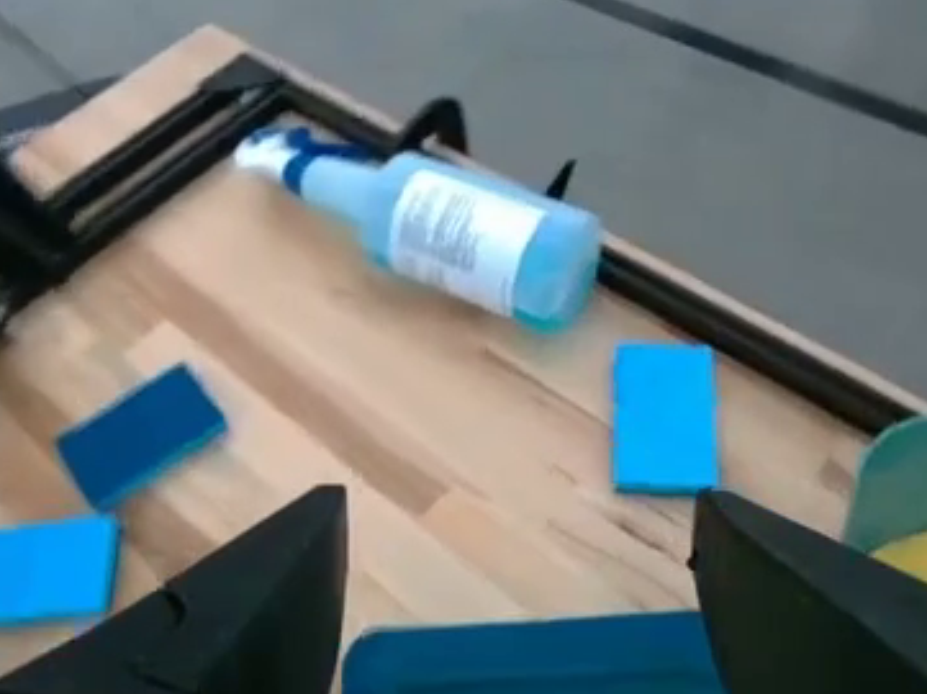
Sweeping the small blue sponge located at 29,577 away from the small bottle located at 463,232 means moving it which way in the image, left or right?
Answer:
left
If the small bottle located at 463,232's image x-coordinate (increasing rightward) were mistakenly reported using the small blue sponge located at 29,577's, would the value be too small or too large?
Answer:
too small
